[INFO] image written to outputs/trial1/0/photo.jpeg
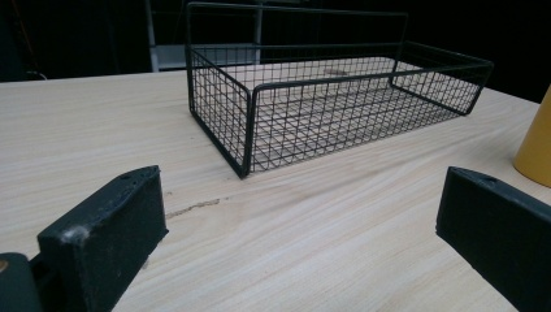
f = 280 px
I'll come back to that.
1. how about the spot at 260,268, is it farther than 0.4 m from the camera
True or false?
False.
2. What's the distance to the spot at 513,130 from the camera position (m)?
The spot at 513,130 sits about 0.378 m away.
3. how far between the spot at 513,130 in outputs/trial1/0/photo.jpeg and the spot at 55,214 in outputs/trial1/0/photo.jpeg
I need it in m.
That's roughly 0.514 m.
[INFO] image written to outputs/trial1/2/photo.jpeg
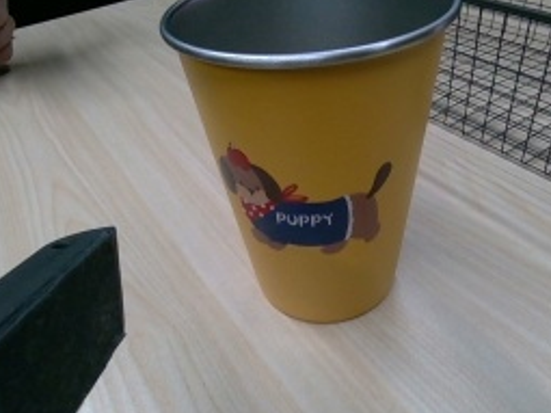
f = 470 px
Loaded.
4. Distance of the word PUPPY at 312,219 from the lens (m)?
Depth: 0.141 m.
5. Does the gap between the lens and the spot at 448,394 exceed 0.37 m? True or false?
False.
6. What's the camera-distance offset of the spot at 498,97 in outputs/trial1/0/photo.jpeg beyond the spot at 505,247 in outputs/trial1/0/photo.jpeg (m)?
I'd say 0.439 m.
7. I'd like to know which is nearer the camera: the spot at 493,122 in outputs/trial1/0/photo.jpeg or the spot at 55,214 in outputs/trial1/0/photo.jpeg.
That would be the spot at 55,214 in outputs/trial1/0/photo.jpeg.
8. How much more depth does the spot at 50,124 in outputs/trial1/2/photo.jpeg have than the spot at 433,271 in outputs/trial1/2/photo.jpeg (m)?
The gap is 0.148 m.
